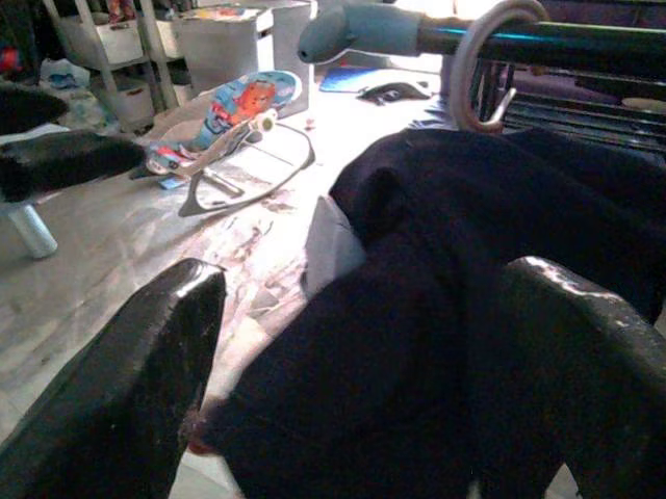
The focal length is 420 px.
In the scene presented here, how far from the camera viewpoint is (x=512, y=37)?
19.7cm

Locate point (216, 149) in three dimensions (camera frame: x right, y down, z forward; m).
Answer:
(-0.381, -0.307, 1.372)

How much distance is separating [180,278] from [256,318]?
3.410 ft

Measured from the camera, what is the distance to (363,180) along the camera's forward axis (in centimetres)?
19.5

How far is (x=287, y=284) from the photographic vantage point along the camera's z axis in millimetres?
1185

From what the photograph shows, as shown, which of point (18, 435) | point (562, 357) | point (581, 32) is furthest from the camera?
point (581, 32)

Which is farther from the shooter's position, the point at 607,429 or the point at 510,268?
the point at 510,268

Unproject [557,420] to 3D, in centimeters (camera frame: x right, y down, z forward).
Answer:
(4.2, 3.3, 7.9)

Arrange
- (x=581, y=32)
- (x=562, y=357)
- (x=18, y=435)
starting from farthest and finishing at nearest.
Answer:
(x=581, y=32), (x=562, y=357), (x=18, y=435)

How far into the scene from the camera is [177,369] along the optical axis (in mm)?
72

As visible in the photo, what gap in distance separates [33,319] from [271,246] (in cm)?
65.1

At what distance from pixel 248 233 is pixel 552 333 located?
4.352 ft

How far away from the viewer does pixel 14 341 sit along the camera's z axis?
40.84 inches

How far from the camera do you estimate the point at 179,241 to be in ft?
4.363

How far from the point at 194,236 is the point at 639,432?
1381mm

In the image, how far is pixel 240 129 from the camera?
4.652 feet

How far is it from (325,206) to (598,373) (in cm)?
14.7

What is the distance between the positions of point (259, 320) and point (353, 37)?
0.932 meters

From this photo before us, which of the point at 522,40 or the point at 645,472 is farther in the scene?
the point at 522,40

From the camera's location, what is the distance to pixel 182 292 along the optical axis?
3.06 inches

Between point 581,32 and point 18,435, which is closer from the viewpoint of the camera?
point 18,435

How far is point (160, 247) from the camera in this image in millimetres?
1306

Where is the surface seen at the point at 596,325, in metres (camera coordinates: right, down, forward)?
(0.043, 0.014, 0.069)
